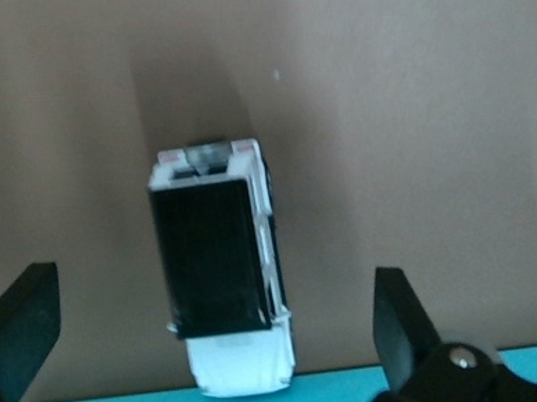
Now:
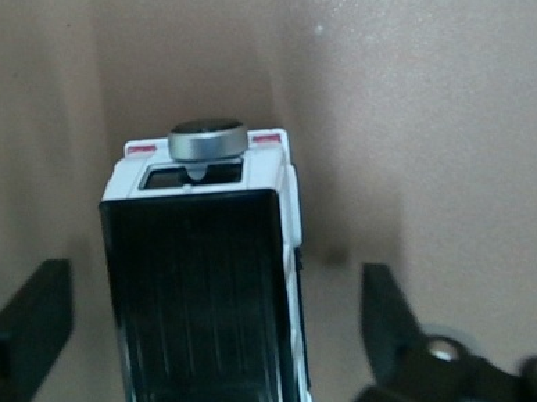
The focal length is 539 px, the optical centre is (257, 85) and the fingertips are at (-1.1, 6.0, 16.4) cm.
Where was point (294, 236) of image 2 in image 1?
[265, 205]
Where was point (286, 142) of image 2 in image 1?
[257, 146]
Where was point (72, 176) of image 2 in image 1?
[124, 164]
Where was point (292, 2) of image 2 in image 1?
[258, 57]
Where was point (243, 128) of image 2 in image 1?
[228, 140]
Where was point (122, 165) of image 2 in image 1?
[157, 167]
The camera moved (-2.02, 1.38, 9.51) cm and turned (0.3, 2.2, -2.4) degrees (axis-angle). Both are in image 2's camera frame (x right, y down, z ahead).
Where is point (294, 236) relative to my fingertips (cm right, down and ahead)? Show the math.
In image 1: (265, 205)
Lens distortion: small
With the camera's turn undone = (265, 205) rotated by (-0.3, -2.2, 2.4) degrees = (239, 208)
Parallax in x = 239 - 294 = -55 px
Pixels from centre = 239 - 257 = -18 px
Depth = (focal length × move right - pixels from centre × move ahead) / parallax = (539 × (-2.02) - (-18) × 9.51) / (-55) = (-1088.78 - (-171.18)) / (-55) = -917.6 / (-55) = 16.7 cm
Right of the camera = (x - centre x) × depth / focal length = (294 - 257) × 16.7 / 539 = 1.1 cm
Down from the camera = (y - centre y) × depth / focal length = (236 - 85) × 16.7 / 539 = 4.7 cm
From the fingertips = (right, down, depth) - fingertips = (1.1, 4.7, 16.7) - (-1.1, 6.0, 16.4) = (2.2, -1.3, 0.3) cm
Between the fingers? maybe
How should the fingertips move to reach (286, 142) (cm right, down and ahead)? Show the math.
In image 1: (257, 146)
Lens distortion: small
With the camera's turn undone = (257, 146) rotated by (-0.3, -2.2, 2.4) degrees = (234, 148)
Parallax in x = 234 - 286 = -52 px
Pixels from centre = 234 - 257 = -23 px
Depth = (focal length × move right - pixels from centre × move ahead) / parallax = (539 × (-2.02) - (-23) × 9.51) / (-52) = (-1088.78 - (-218.73)) / (-52) = -870.05 / (-52) = 16.7 cm
Right of the camera = (x - centre x) × depth / focal length = (286 - 257) × 16.7 / 539 = 0.9 cm
Down from the camera = (y - centre y) × depth / focal length = (142 - 85) × 16.7 / 539 = 1.8 cm
From the fingertips = (right, down, depth) - fingertips = (0.9, 1.8, 16.7) - (-1.1, 6.0, 16.4) = (2.0, -4.2, 0.3) cm
Between the fingers? no
